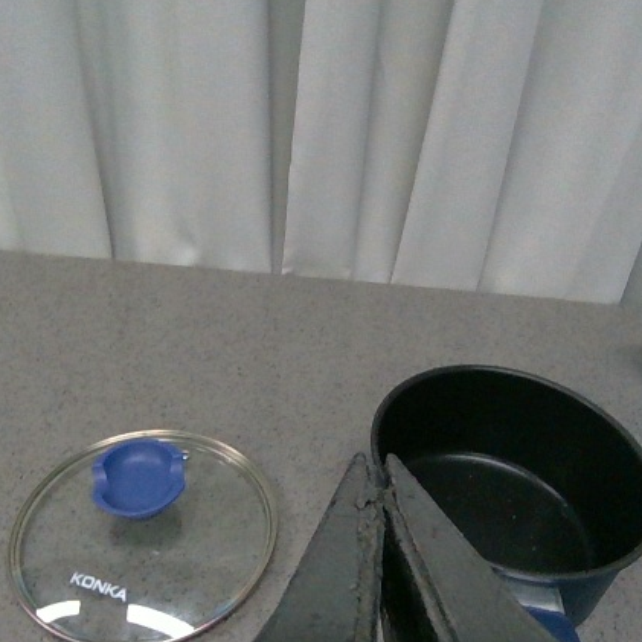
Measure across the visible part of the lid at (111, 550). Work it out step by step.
Actual size ≈ 16.5 cm
Endpoints: (13, 583), (272, 497)
Size in the image = √((272 - 13)² + (583 - 497)²) = 273 px
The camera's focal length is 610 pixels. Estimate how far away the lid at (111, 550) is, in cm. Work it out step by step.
Depth = focal length × actual size / size in the image = 610 × 16.5 / 273 = 36.9 cm
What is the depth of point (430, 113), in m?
0.563
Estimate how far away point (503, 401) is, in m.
0.427
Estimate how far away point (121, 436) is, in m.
0.450
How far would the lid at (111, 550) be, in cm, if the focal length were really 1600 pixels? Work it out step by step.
Depth = focal length × actual size / size in the image = 1600 × 16.5 / 273 = 96.7 cm
